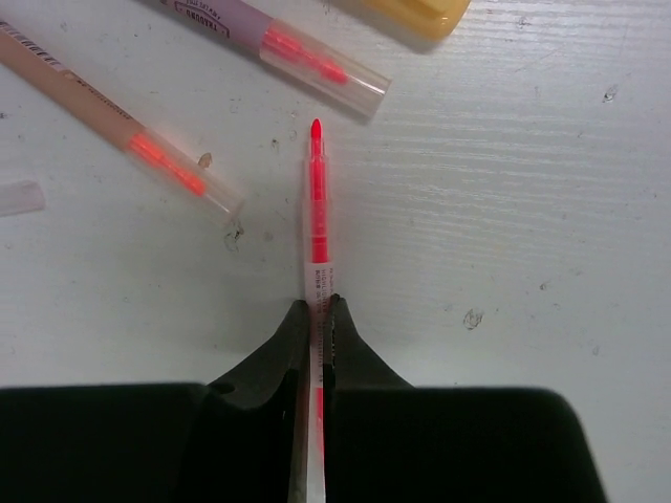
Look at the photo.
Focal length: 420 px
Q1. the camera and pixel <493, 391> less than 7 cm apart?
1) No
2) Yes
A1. 2

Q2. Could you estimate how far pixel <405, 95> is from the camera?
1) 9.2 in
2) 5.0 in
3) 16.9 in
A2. 2

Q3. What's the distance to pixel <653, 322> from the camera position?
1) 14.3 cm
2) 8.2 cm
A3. 1

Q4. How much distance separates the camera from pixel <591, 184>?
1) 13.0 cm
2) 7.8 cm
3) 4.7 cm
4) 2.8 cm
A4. 1

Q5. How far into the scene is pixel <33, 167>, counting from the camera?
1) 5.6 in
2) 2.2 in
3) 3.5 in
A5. 1

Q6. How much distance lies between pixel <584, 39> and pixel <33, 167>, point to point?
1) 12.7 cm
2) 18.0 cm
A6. 2

